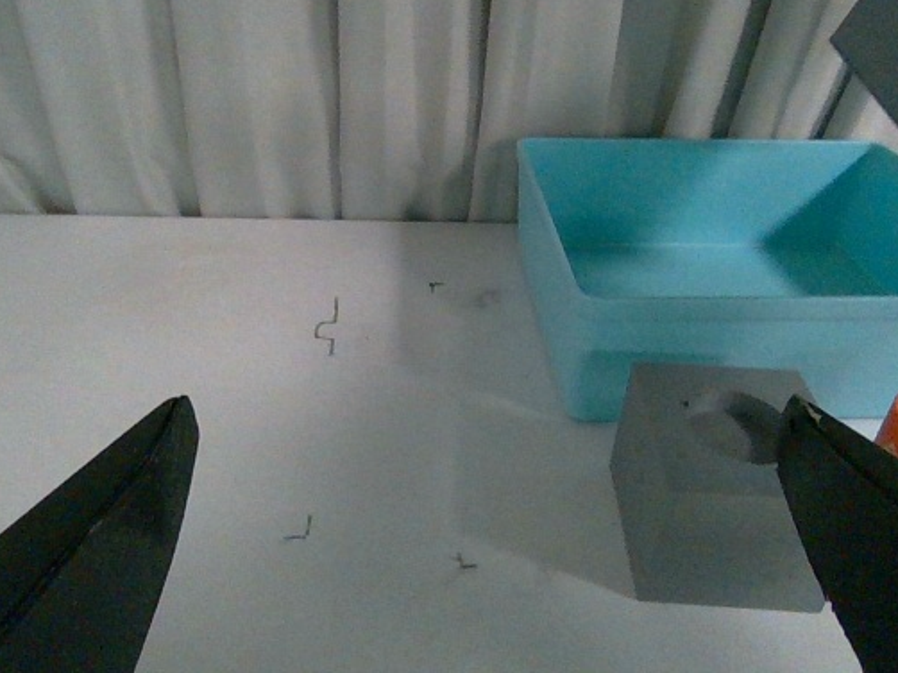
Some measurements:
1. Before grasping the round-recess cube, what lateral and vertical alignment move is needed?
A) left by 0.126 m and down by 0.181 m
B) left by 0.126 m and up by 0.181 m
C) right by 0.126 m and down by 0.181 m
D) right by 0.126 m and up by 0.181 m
C
